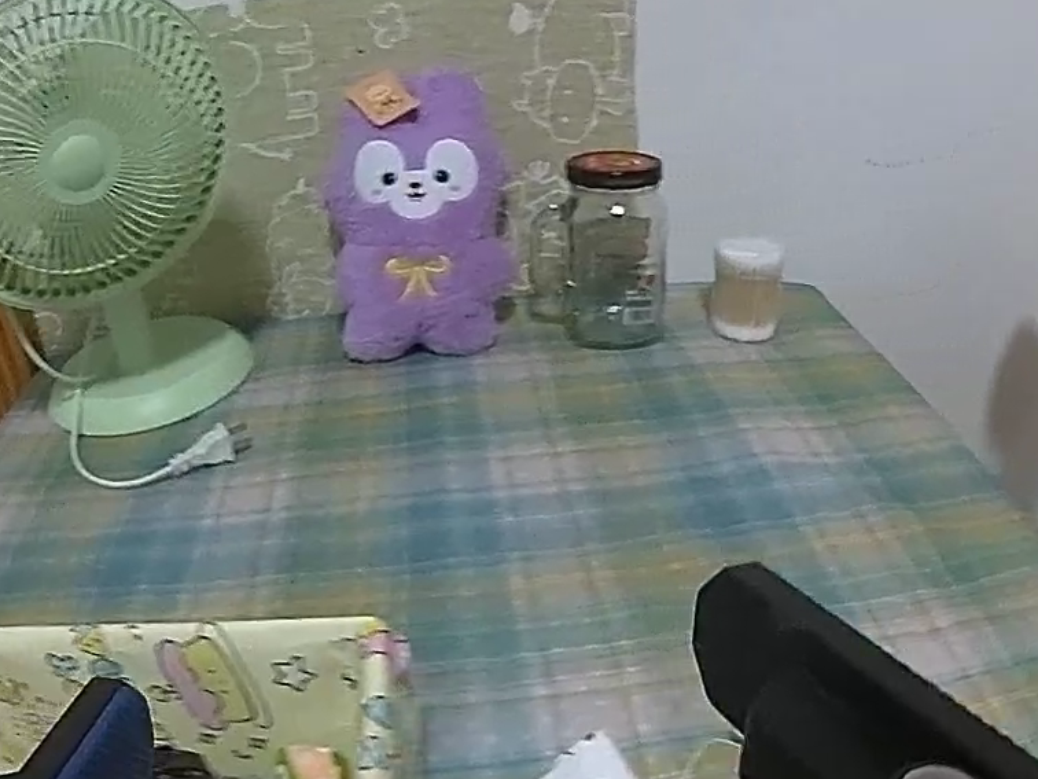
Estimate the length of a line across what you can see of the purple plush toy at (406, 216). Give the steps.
Real span ≈ 12.7 cm
Opposite edges: (333, 223), (499, 208)
Span in pixels = √((499 - 333)² + (223 - 208)²) = 167 px
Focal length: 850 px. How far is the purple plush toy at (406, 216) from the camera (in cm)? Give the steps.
Depth = focal length × real span / span in pixels = 850 × 12.7 / 167 = 64.6 cm
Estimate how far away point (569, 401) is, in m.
0.581
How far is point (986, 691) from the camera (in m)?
0.330
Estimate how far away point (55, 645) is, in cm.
26.9
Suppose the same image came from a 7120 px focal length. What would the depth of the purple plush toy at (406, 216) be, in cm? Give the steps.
Depth = focal length × real span / span in pixels = 7120 × 12.7 / 167 = 541.5 cm
